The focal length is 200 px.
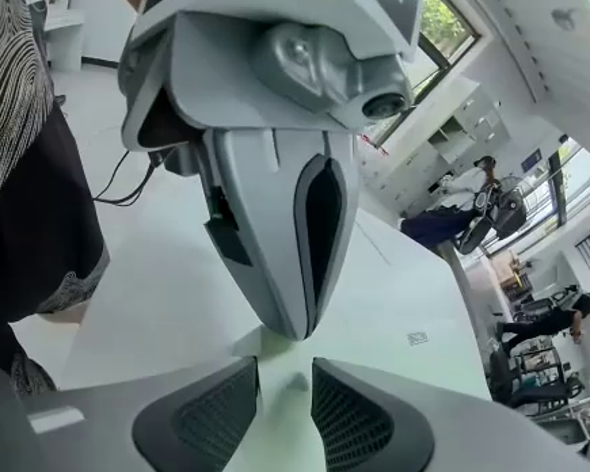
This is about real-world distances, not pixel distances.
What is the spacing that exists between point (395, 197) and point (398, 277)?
2726mm

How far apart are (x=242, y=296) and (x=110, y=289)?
4.31 inches

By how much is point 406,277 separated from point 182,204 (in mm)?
376

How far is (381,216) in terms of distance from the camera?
8.028 ft

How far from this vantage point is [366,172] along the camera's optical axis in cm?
271.8

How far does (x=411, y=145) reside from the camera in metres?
2.255

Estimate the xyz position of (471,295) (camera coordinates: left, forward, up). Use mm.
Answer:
(-2333, 2171, -710)

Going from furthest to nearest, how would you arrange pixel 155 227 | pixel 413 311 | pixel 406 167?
pixel 406 167
pixel 413 311
pixel 155 227

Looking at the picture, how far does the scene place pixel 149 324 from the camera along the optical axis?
4.81 inches

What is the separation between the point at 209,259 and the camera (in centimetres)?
18.1

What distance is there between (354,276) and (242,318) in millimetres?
172

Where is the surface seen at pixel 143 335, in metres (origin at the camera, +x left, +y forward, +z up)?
(0.109, 0.115, -0.069)

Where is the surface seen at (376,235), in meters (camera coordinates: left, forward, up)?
(-0.154, 0.378, 0.003)

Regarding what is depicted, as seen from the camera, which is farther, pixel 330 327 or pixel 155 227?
pixel 330 327

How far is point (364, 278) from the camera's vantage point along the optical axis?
0.284m

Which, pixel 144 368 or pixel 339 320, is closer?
pixel 144 368

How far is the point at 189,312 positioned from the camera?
0.144 m

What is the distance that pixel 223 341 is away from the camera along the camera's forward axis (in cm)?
14.4

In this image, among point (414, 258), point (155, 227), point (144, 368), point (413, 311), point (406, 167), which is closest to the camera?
point (144, 368)

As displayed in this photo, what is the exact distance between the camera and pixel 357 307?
24.3 centimetres

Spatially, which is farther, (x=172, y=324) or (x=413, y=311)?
(x=413, y=311)

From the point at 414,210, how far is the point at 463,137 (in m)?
1.208

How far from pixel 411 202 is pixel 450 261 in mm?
967
